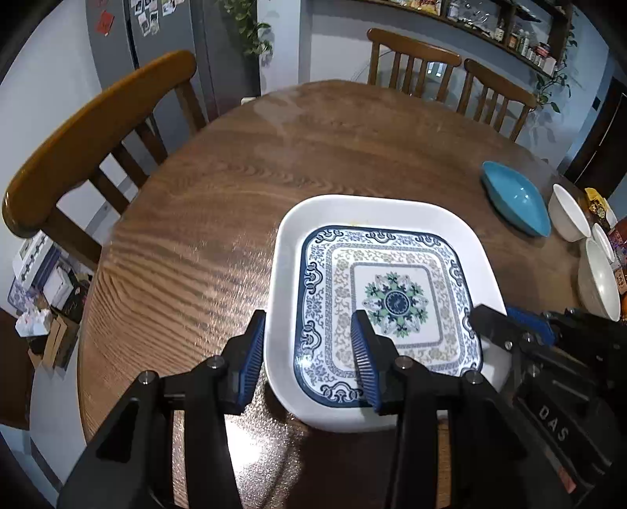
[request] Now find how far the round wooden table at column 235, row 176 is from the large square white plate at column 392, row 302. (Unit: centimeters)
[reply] about 23.2 cm
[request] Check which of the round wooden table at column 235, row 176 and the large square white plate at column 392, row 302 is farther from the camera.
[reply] the round wooden table
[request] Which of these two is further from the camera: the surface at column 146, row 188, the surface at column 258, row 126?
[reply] the surface at column 258, row 126
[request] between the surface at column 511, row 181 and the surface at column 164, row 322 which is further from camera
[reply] the surface at column 511, row 181
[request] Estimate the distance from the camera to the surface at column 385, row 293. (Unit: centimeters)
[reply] about 14.6 cm
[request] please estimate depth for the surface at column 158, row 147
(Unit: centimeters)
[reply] about 34.1 cm
